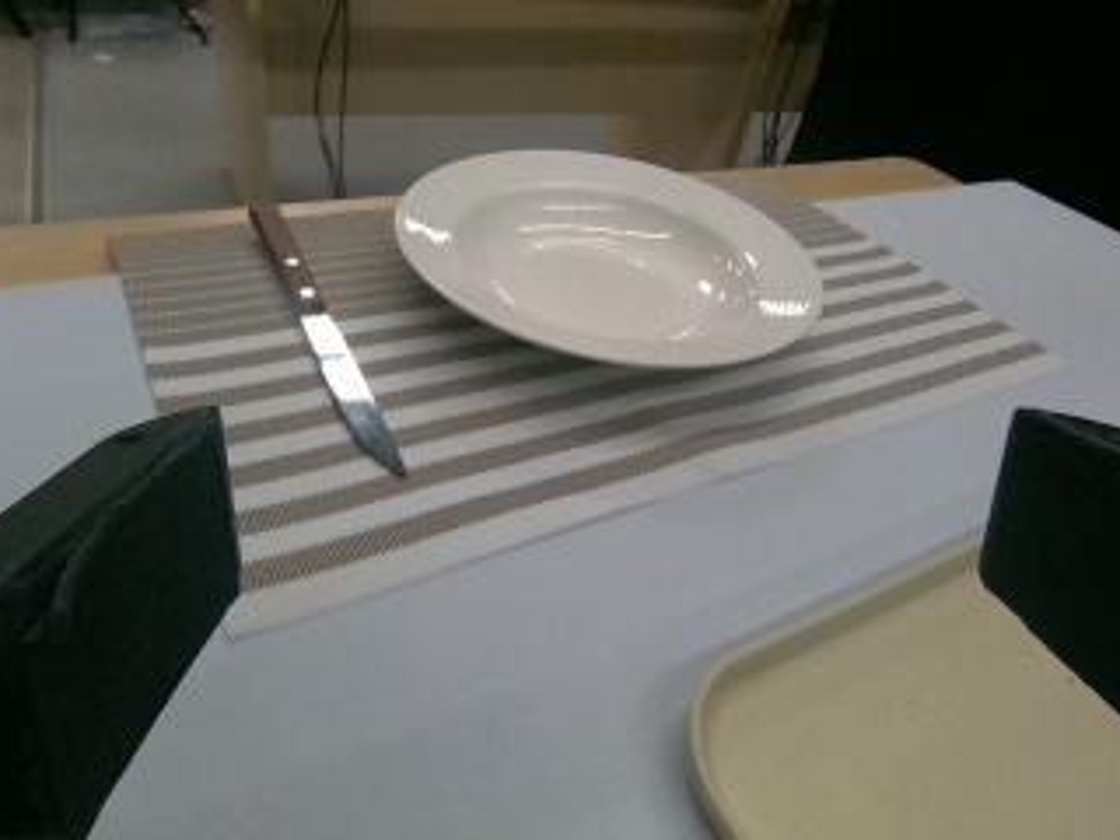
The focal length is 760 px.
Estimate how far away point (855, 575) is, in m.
0.28
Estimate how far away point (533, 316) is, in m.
0.33
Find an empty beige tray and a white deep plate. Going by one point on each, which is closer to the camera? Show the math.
Empty beige tray: at (943, 736), depth ~ 22.8 cm
White deep plate: at (603, 250), depth ~ 42.2 cm
Depths: 22.8 < 42.2
Closer: empty beige tray
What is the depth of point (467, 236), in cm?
38.8
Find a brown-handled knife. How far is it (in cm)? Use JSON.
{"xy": [327, 344], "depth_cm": 33.0}
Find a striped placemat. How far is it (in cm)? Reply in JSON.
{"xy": [488, 435], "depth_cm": 30.5}
